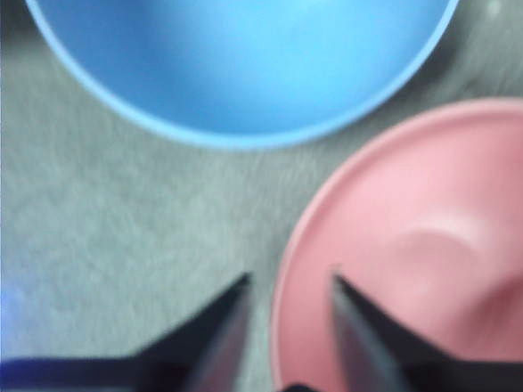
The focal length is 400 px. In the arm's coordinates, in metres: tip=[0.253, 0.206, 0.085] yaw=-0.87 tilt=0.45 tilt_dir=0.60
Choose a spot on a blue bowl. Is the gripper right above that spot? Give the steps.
Blue bowl: pixel (236, 69)
Spot straight below the gripper: (292, 292)
Gap right in the image ~ -0.025 m
Gap up in the image ~ 0.097 m
Image right, in the arm's axes = (cos(yaw), sin(yaw)) = (cos(-0.87), sin(-0.87)) = (0.645, -0.764)
Image up, in the arm's axes = (-sin(yaw), cos(yaw)) = (0.764, 0.645)
Move = gap right * image right + gap up * image up = -0.025 * (0.645, -0.764) + 0.097 * (0.764, 0.645) = (0.058, 0.082) m
Goal = tip + move = (0.253, 0.206) + (0.058, 0.082) = (0.311, 0.288) m
Distance to move = sqrt(0.058**2 + 0.082**2) = 0.100 m
Lined up (within 0.02 m)? 0.100 >= 0.02, so no
